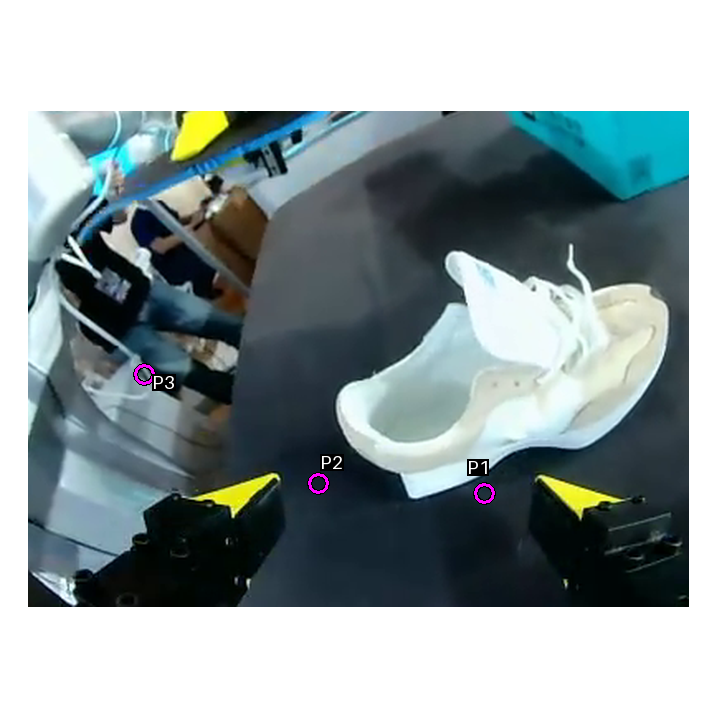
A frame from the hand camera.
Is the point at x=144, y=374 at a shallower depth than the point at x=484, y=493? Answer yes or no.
No.
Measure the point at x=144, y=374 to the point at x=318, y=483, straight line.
Approximately 109.7 cm.
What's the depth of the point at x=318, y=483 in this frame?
I'd estimate 36.7 cm.
